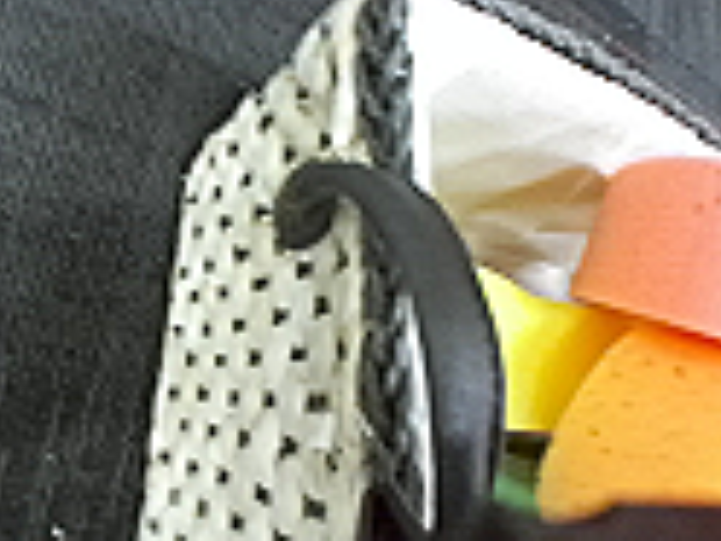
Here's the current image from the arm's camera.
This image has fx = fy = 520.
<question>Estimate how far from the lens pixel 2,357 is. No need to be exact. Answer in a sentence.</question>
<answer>Pixel 2,357 appears at a camera distance of 225 millimetres.</answer>
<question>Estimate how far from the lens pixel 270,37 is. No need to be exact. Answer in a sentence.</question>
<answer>Pixel 270,37 appears at a camera distance of 337 millimetres.</answer>
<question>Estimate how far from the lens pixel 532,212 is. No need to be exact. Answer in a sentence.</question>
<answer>Pixel 532,212 appears at a camera distance of 309 millimetres.</answer>
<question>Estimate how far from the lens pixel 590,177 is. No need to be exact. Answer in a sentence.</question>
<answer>Pixel 590,177 appears at a camera distance of 272 millimetres.</answer>
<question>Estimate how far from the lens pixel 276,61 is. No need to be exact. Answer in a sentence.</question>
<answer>Pixel 276,61 appears at a camera distance of 338 millimetres.</answer>
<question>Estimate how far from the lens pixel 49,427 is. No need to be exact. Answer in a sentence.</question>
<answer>Pixel 49,427 appears at a camera distance of 232 millimetres.</answer>
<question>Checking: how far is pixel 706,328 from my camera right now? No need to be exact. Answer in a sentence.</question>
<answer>Pixel 706,328 is at a depth of 216 millimetres.</answer>
